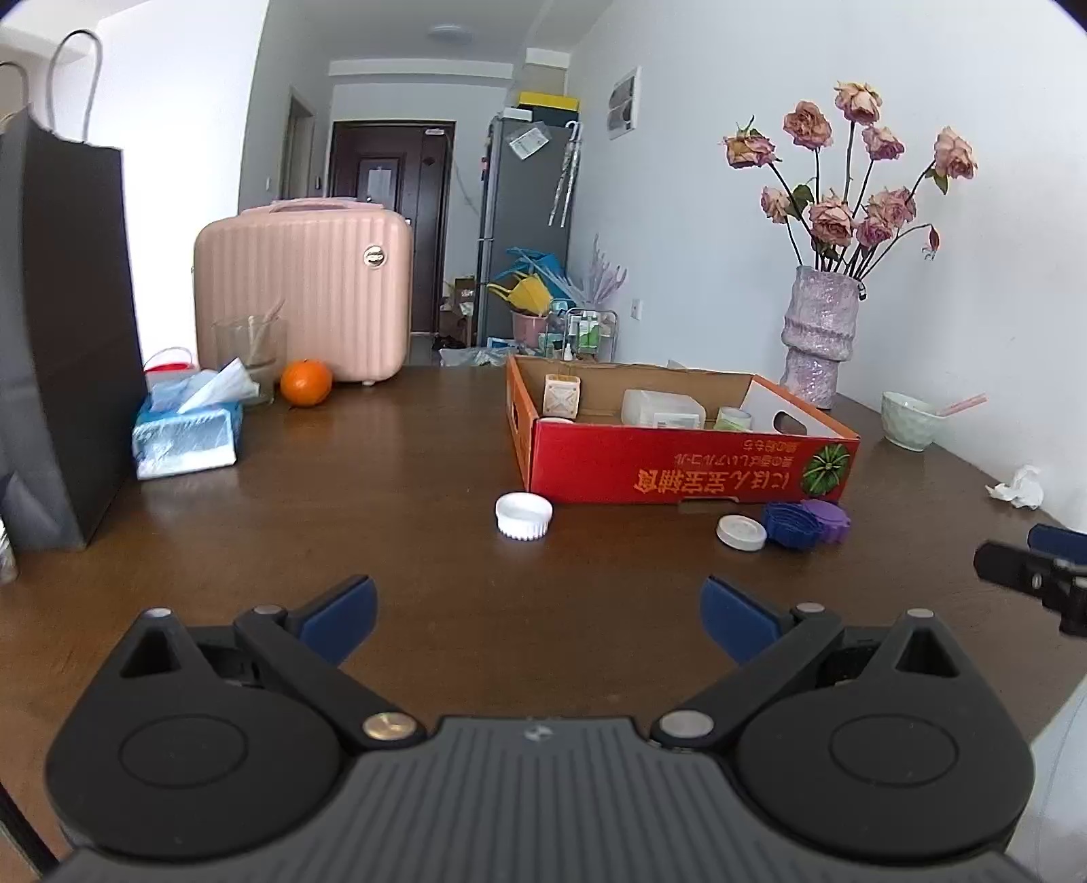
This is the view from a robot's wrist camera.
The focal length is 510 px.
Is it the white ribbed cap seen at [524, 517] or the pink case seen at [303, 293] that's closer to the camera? white ribbed cap
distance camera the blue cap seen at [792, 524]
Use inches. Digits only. 14.5
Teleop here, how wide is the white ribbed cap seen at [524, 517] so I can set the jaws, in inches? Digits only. 1.6
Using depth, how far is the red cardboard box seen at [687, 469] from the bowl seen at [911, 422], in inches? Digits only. 19.5
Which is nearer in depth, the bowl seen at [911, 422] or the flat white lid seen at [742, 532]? flat white lid
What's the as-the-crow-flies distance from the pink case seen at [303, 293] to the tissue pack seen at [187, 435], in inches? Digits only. 10.6
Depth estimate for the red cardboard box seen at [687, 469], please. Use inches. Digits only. 16.1
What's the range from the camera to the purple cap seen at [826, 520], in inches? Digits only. 15.0
